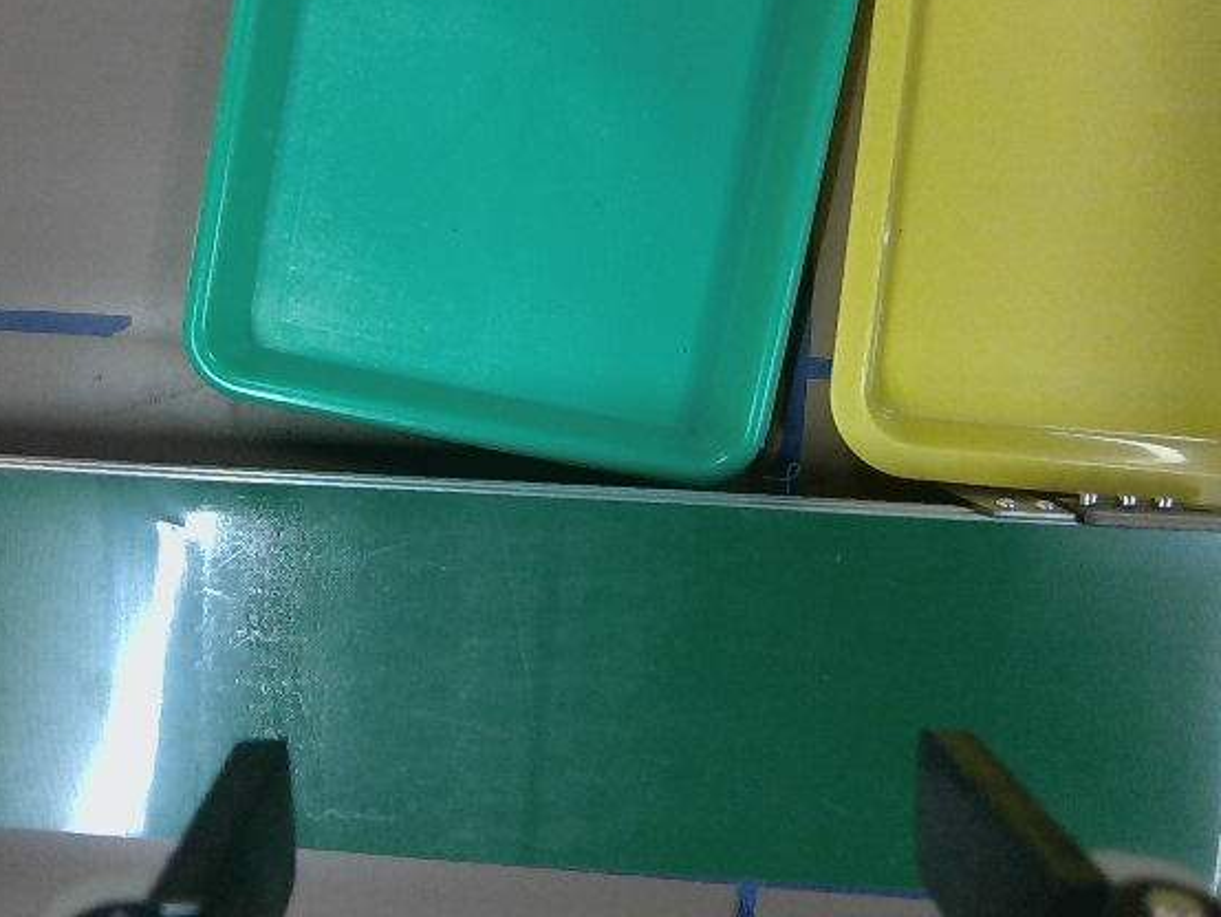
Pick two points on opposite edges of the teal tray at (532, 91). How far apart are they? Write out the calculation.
Real size: about 25.0 cm
Edges: (226, 79), (819, 176)
Size in the image = sqrt((819 - 226)^2 + (176 - 79)^2) = 601 px
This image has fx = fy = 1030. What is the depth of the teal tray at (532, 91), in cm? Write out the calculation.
Distance from the camera = focal length * real size / size in the image = 1030 * 25.0 / 601 = 42.8 cm
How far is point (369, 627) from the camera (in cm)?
40.0
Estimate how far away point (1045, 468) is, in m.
0.424
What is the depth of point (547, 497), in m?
0.392
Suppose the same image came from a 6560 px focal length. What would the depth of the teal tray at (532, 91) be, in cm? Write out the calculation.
Distance from the camera = focal length * real size / size in the image = 6560 * 25.0 / 601 = 272.9 cm
